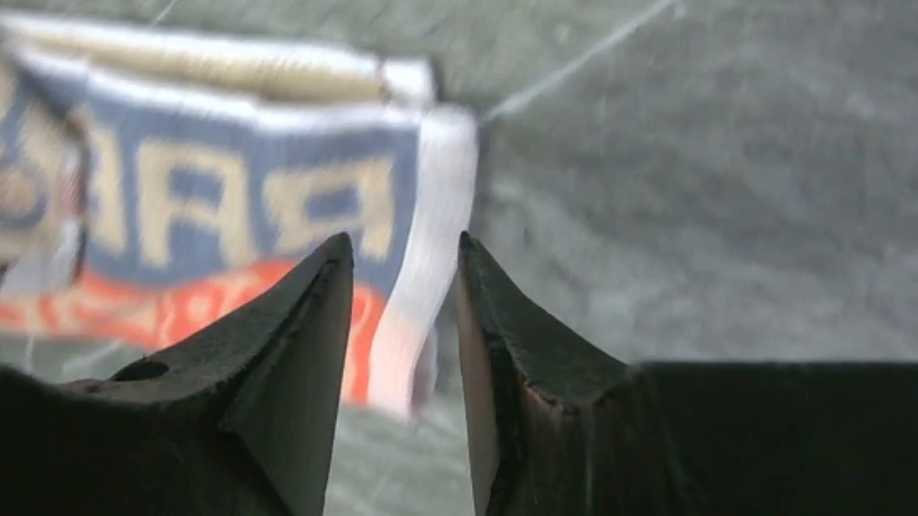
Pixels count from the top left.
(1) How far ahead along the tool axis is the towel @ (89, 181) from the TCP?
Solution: 4.3cm
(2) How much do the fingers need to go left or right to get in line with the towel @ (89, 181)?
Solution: left 9.8cm
